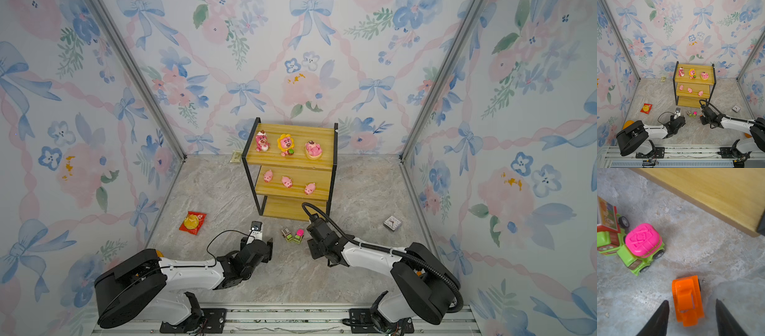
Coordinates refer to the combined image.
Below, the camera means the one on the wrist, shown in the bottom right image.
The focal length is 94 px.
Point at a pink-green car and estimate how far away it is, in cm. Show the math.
Location: (642, 243)
Edge pixels: (624, 263), (657, 232)
Size in pixels = √((657 - 624)² + (263 - 232)²) = 45 px
Physical size ≈ 4.1 cm
Depth = focal length × physical size / size in pixels = 94 × 4.1 / 45 = 8.6 cm
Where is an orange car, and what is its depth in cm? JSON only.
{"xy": [688, 298], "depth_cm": 8.1}
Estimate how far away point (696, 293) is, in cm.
9.5
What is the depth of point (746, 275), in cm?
11.5
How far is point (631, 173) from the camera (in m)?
0.130
